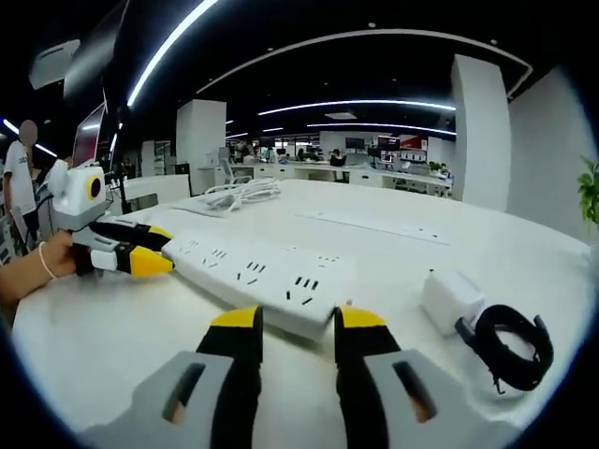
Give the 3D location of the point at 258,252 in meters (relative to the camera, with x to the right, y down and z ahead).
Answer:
(-0.036, 0.025, 0.173)

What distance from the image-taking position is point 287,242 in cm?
28.0

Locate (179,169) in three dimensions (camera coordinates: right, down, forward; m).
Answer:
(-2.607, -1.183, 3.626)

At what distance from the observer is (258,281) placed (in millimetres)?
141

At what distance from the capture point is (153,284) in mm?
170

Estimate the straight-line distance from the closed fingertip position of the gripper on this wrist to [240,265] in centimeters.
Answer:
7.1

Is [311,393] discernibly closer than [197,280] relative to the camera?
Yes

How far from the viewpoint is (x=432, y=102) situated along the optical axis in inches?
117.81

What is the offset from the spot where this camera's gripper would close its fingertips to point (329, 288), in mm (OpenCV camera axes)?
(10, -11, 4)

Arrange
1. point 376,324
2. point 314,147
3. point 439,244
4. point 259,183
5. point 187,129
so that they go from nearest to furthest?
point 376,324 → point 439,244 → point 259,183 → point 187,129 → point 314,147

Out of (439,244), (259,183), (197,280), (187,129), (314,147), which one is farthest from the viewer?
(314,147)

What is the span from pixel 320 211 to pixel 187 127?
14.714 ft

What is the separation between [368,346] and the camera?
6.9 cm

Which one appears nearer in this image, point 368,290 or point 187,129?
point 368,290

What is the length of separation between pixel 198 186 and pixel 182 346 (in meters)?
4.290

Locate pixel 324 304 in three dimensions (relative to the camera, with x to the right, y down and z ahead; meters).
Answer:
(0.016, 0.052, 0.120)

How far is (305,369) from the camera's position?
0.336ft

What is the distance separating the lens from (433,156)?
4179mm

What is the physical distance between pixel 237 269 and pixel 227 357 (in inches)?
3.76

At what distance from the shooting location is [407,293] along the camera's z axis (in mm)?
168

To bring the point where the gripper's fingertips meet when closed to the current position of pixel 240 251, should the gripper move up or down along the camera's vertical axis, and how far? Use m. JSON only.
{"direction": "up", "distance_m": 0.030}

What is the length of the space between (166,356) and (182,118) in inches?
198.29

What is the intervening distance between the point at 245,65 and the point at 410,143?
4.412 metres

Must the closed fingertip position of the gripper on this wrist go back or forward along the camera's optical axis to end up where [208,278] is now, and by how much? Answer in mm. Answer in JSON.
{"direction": "forward", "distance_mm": 23}

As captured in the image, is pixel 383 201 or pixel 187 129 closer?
pixel 383 201

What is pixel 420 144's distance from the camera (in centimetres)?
431.1

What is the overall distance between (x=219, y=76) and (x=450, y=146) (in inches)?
227.36
